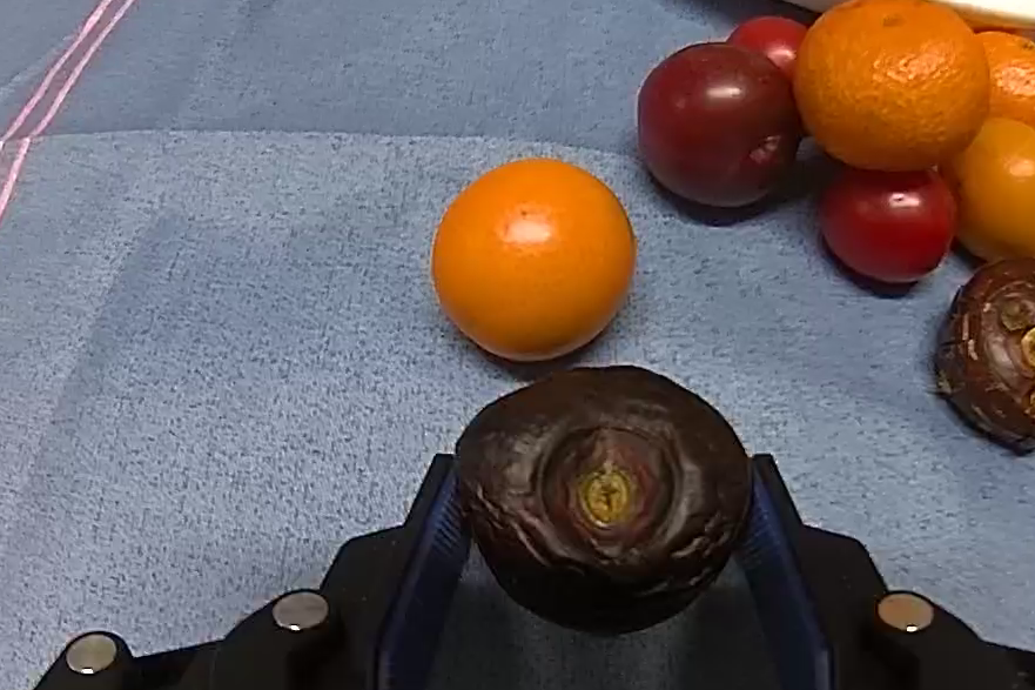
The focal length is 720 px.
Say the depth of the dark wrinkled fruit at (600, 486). 103 mm
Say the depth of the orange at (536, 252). 125 mm
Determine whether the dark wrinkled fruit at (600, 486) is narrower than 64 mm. yes
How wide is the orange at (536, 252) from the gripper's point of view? 38 mm
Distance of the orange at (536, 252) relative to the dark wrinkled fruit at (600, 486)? 43 mm
